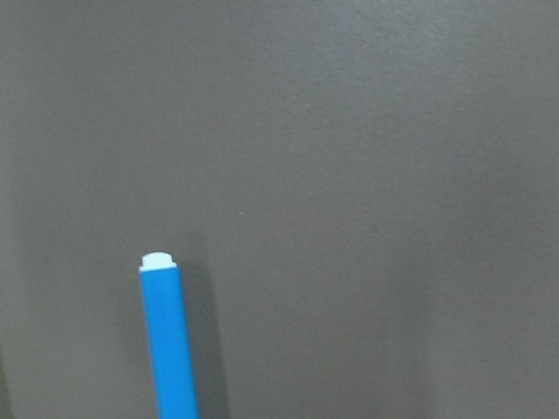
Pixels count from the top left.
Query: Checking: how far is the spot at (376,287) from my camera right now? Answer in a sentence.
Result: The spot at (376,287) is at a depth of 20.6 centimetres.
Query: What's the z-distance of the spot at (105,131) from the camera? Answer in a sentence.
Result: The distance between the lens and the spot at (105,131) is 22.4 centimetres.
Query: How far is the spot at (105,131) away from the spot at (316,94)? Answer in a sentence.
Result: The Euclidean distance from the spot at (105,131) to the spot at (316,94) measures 9.3 centimetres.
Query: Find the depth of the spot at (444,345). Answer in a sentence.
Result: The camera is separated from the spot at (444,345) by 20.2 centimetres.
Query: I'd like the distance from the camera to the spot at (520,282). Answer in a sentence.
Result: The spot at (520,282) lies at roughly 20.1 centimetres from the camera.
Query: Along the viewing direction, how far away is the spot at (76,6)? Answer in a sentence.
Result: The spot at (76,6) lies at roughly 22.9 centimetres from the camera.
Query: Does the gap between the lens and the spot at (316,94) exceed 39 centimetres? True or false?
Result: False
